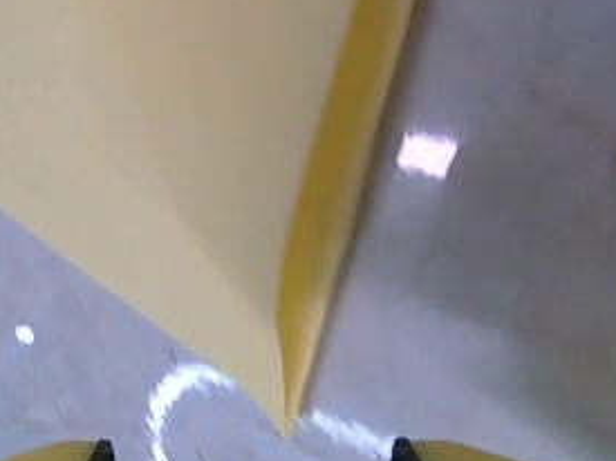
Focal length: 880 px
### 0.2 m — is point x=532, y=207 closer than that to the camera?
yep

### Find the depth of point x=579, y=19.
0.083 m

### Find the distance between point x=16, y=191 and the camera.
0.152 m

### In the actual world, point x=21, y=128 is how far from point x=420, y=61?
0.078 m

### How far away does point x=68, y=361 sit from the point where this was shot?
0.163 m

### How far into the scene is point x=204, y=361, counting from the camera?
0.138 m

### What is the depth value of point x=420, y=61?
0.094 m

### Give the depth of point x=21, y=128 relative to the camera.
0.144 m

